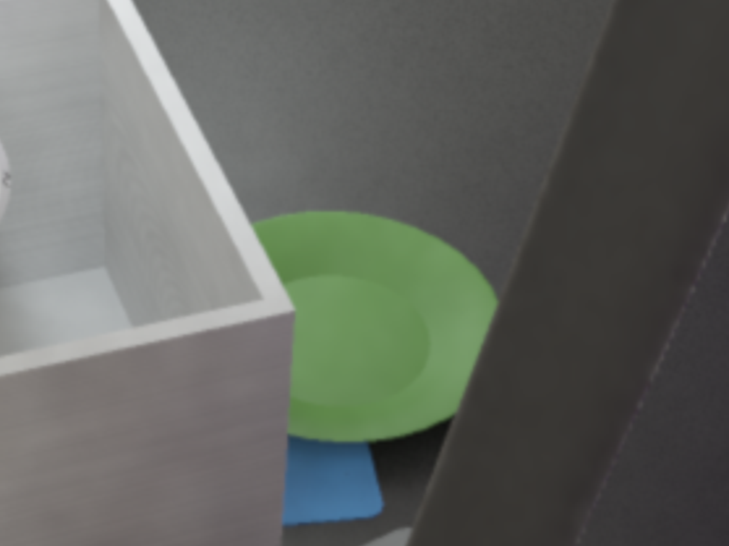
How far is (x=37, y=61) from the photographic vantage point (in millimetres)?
1248

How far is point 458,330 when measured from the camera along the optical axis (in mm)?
1340

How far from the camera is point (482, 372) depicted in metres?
0.833

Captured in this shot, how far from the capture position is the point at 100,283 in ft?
4.466

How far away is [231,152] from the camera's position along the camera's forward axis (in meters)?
1.473

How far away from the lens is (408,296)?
4.488 ft

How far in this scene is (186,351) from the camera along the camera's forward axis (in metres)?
1.028

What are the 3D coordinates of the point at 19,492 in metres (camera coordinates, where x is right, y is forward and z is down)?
(-0.167, 1.048, 0.106)

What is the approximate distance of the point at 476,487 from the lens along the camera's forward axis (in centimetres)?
84.8

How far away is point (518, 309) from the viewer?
80.5 centimetres
